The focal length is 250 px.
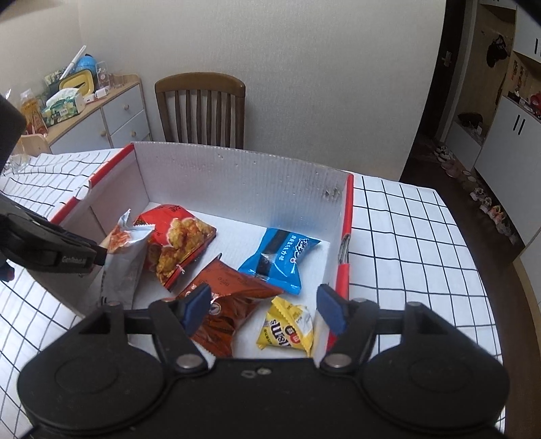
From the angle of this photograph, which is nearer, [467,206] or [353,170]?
[353,170]

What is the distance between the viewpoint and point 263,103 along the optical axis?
0.98 metres

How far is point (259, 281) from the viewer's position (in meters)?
0.23

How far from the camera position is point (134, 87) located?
34.13 inches

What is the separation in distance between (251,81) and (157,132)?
0.54 meters

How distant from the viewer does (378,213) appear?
0.36m

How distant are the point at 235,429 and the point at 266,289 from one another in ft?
0.61

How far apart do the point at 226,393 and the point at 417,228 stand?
15.05 inches

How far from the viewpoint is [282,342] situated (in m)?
0.20

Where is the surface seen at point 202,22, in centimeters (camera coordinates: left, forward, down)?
(24.8, 71.2, -81.8)

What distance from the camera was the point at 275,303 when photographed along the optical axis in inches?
8.29

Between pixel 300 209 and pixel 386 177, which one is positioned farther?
pixel 386 177

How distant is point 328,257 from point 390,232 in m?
0.12

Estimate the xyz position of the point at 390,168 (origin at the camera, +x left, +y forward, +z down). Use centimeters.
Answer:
(-62.9, 112.3, -31.0)

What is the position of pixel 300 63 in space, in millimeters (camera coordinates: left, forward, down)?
(-140, 824, -658)

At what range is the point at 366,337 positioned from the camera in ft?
0.22

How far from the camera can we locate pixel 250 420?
3.9 centimetres

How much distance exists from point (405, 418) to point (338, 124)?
1.13 m

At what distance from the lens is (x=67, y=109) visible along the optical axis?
596 mm

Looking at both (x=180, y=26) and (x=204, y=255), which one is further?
(x=180, y=26)

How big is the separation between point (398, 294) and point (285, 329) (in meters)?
0.15

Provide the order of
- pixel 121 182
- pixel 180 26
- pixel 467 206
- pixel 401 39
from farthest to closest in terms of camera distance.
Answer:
pixel 467 206, pixel 180 26, pixel 401 39, pixel 121 182

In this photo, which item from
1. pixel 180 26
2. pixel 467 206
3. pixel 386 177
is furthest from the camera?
pixel 467 206
